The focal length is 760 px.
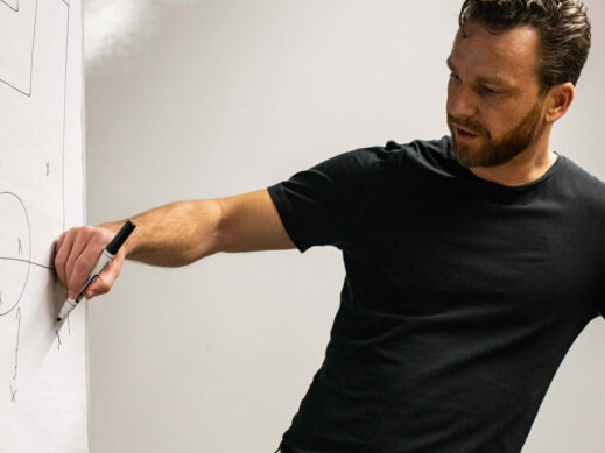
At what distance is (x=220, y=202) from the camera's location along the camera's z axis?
1140 mm

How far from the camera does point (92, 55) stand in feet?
5.71

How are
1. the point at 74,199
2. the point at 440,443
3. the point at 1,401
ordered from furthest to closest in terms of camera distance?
the point at 440,443 > the point at 74,199 > the point at 1,401

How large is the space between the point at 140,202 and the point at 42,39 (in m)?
0.96

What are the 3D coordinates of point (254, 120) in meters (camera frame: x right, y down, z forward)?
(-0.12, -0.26, 1.85)

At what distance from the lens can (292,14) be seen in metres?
1.88

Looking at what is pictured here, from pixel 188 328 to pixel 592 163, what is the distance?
1.18 metres

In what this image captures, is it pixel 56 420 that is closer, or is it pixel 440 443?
pixel 56 420

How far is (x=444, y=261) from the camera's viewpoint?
1.16 m

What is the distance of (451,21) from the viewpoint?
1.99 metres

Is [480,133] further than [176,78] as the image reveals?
No

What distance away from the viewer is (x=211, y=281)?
5.93 ft

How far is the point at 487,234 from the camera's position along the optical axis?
1178mm

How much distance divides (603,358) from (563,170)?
100 centimetres

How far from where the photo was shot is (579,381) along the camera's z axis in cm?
203

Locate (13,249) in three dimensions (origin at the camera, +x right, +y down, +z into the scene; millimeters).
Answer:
(-282, 23, 743)

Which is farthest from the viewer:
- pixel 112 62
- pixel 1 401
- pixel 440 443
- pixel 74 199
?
pixel 112 62

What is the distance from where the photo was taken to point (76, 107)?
2.98ft

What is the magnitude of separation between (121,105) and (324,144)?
50 cm

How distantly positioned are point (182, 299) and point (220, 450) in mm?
365

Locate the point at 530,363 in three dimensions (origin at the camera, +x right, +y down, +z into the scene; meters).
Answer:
(0.35, 0.21, 1.17)

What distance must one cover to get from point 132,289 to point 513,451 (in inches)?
37.2
